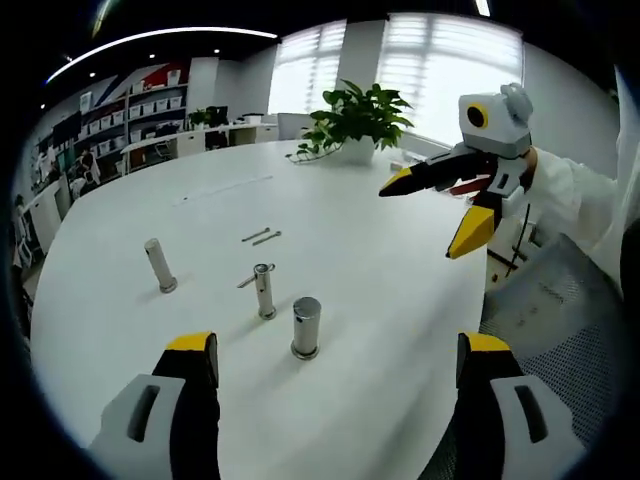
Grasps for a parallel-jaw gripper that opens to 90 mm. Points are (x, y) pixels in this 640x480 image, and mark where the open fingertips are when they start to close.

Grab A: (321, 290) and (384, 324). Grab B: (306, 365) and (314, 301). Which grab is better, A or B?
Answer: B

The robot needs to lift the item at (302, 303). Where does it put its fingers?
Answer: [[275, 308], [338, 354]]

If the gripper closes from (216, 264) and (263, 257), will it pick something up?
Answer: No

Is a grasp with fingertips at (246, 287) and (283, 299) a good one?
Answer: Yes

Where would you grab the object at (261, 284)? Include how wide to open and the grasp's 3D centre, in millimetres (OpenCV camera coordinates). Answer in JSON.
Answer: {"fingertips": [[250, 291], [279, 295]], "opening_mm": 28, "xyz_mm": [-64, 45, 184]}

